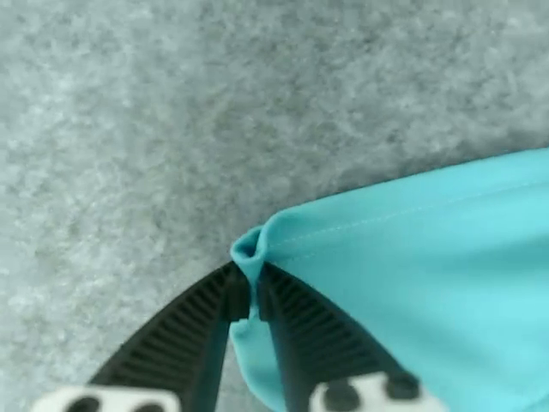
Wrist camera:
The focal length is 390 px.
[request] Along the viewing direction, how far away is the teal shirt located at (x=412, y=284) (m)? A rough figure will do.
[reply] approx. 0.13 m
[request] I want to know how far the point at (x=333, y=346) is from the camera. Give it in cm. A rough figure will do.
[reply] approx. 9 cm
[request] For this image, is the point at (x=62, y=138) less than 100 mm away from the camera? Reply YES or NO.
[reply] NO
